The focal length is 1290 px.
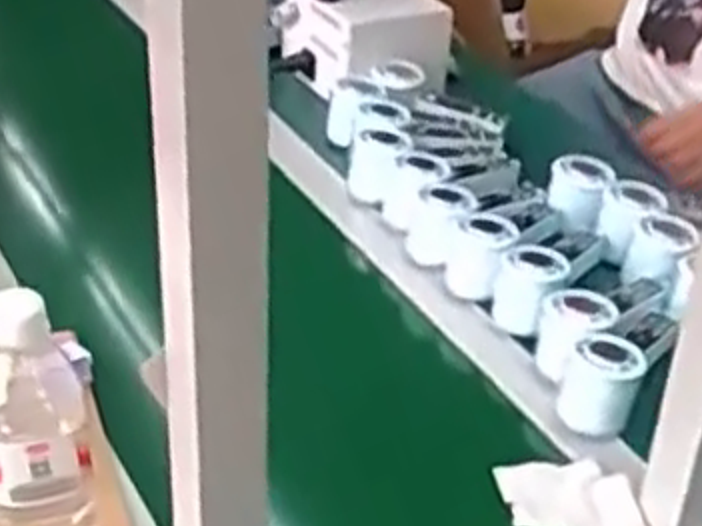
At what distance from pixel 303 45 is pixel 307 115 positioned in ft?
0.478

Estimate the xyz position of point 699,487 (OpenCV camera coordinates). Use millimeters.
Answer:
(226, 146, 848)

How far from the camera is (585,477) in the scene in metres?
0.912

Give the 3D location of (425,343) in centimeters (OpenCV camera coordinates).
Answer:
(6.8, 7.4, 119.3)

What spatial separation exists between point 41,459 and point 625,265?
0.572 meters

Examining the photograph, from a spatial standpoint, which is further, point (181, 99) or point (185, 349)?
point (185, 349)

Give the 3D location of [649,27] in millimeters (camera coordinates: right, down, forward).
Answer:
(379, -300, 1688)

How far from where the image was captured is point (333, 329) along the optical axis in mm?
1276

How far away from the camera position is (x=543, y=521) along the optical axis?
88.8cm

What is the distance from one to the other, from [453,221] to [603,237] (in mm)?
136

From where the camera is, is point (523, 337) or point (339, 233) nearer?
point (523, 337)

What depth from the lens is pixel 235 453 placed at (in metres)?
0.675

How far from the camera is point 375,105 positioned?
4.243ft

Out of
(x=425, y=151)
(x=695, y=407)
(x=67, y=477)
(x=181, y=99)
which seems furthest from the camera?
(x=425, y=151)

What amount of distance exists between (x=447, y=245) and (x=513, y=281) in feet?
0.269

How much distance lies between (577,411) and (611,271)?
0.215 meters

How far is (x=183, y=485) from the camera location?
2.240ft

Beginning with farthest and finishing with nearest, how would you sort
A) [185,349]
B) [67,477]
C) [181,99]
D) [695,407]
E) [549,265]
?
1. [549,265]
2. [695,407]
3. [67,477]
4. [185,349]
5. [181,99]

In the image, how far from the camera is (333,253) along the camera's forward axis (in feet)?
4.157

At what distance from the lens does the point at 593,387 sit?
0.943 m

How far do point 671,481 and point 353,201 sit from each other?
1.537 ft

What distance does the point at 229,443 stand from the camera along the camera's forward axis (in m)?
0.673

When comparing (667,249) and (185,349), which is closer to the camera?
(185,349)
